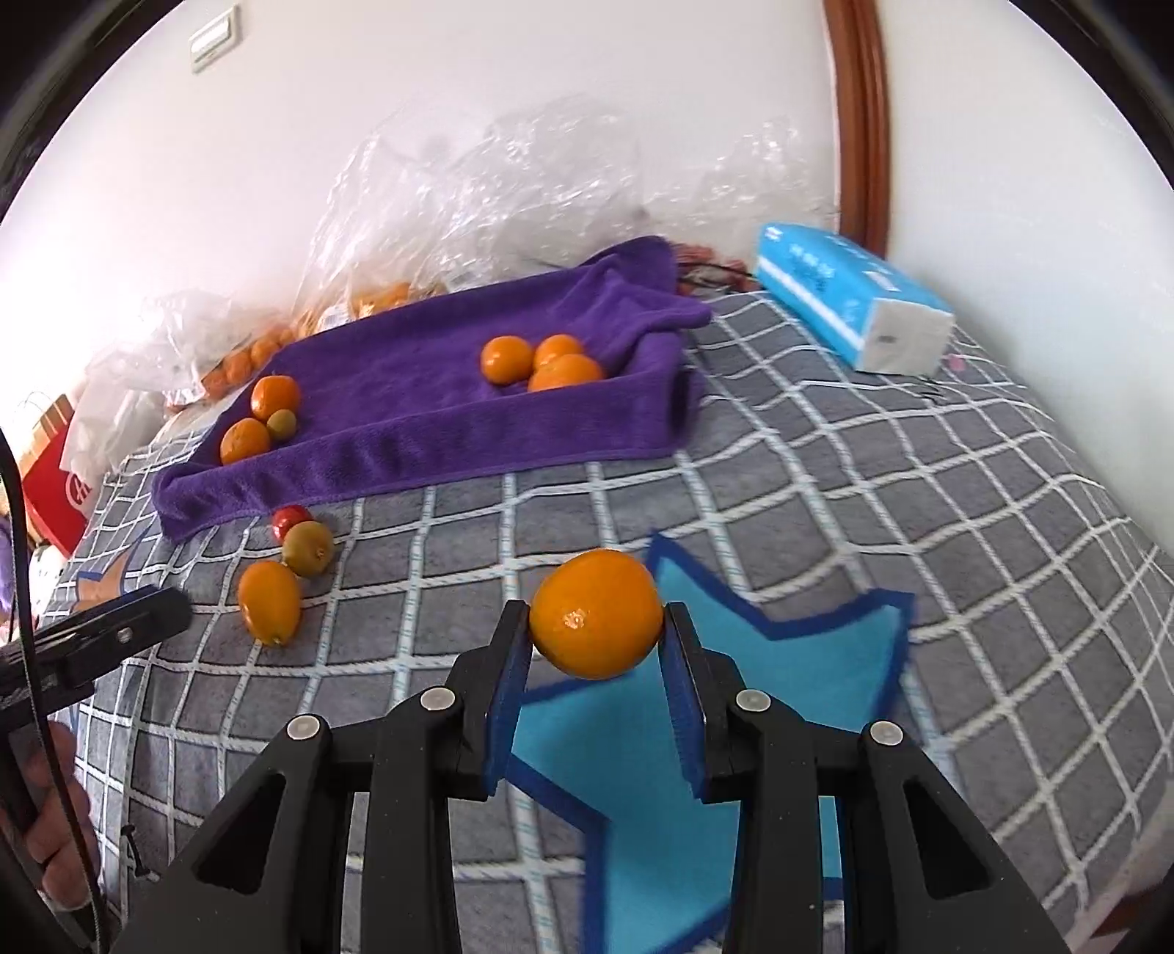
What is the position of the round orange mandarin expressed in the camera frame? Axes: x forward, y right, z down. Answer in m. (0.102, 0.000, 0.026)
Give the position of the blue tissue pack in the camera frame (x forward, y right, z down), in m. (0.230, 0.160, -0.121)
